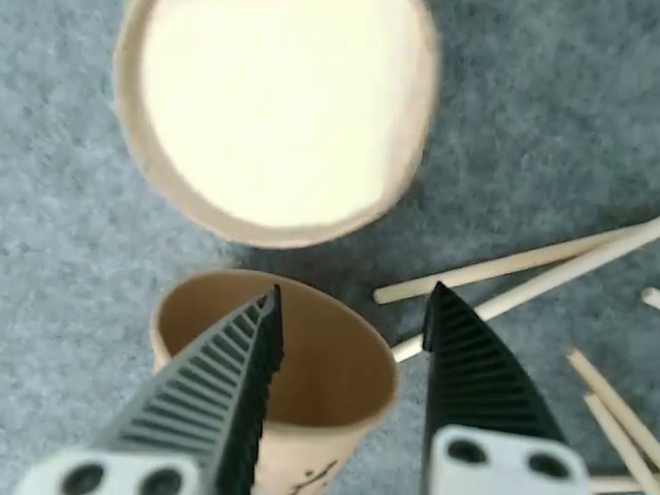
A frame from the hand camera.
whether point (141, 460) is farther from the viewer than point (367, 70)
Answer:
No
If you stretched a string from point (441, 187) straight to point (334, 147), how long would it be in centimetres? No need to be exact.
Answer:
Roughly 4 cm
Give me the range from the camera to point (334, 147). [centimetres] No need to be exact.
Answer:
Roughly 16 cm
Roughly how far is point (141, 460) from point (186, 90) in the actual scene in centimetres? No need to be exact.
Answer:
Roughly 12 cm
Note to self: check how much farther point (441, 187) is from the camera than point (474, 318). [centimetres] No need to be exact.
Answer:
Roughly 5 cm
Give me the range from the camera to point (630, 91). [centimetres] No need to be exact.
Answer:
Roughly 15 cm
